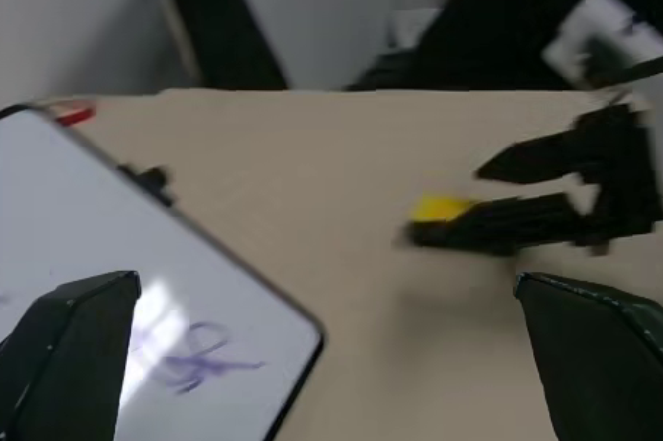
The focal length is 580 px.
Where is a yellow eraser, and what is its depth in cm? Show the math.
Location: (433, 210)
Edges: (416, 209), (469, 209)
Size in the image = 469 - 416 = 53 px
Actual size ≈ 3.7 cm
Distance = focal length · actual size / size in the image = 580 · 3.7 / 53 = 40.5 cm
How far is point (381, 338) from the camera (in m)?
0.345
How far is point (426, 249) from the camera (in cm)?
40.1
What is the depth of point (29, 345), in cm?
6.9
